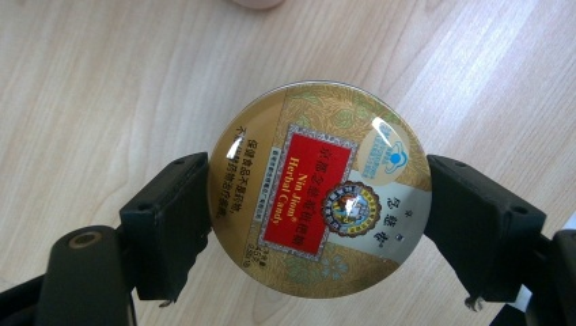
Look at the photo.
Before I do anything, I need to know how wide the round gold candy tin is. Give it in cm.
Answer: ~6.6 cm.
